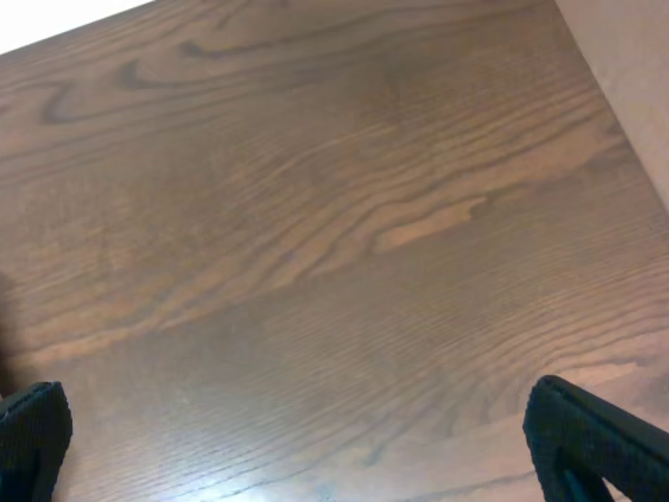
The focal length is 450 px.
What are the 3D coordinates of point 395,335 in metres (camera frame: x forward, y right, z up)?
(0.434, 0.056, -0.079)

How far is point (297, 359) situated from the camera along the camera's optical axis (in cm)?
42.6

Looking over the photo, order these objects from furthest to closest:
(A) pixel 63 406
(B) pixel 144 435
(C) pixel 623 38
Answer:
1. (C) pixel 623 38
2. (B) pixel 144 435
3. (A) pixel 63 406

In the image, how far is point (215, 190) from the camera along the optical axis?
1.478ft

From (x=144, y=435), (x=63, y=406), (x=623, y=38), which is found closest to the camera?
(x=63, y=406)

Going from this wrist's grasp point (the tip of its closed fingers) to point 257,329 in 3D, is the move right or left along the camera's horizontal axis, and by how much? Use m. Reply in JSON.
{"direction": "left", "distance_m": 0.065}

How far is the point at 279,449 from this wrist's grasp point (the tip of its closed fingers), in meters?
0.352

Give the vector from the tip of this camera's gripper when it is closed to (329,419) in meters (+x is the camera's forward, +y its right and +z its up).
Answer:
(0.324, 0.005, -0.120)

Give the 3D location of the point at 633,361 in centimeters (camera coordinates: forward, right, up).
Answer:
(43.9, 27.0, -10.1)

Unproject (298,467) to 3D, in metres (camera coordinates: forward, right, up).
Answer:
(0.410, -0.033, -0.197)

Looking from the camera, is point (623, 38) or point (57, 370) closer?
point (57, 370)

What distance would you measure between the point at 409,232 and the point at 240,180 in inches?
6.92

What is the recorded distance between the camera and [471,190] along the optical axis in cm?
46.1

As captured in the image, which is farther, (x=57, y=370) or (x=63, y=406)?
(x=57, y=370)

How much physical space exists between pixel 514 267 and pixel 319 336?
197 millimetres

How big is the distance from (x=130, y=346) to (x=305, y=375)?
0.172 metres

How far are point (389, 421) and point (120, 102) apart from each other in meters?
0.423

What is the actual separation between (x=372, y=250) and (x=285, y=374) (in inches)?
5.72

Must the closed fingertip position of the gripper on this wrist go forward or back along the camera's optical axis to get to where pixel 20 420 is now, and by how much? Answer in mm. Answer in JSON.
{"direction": "back", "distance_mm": 19}

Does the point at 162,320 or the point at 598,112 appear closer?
the point at 162,320

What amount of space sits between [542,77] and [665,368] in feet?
0.987

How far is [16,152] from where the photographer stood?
44.8 centimetres

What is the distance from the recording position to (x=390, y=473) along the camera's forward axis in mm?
413

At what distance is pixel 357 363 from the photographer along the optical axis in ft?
1.404

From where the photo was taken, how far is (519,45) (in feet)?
1.606

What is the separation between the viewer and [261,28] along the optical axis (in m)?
0.483

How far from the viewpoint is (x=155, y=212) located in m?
0.444
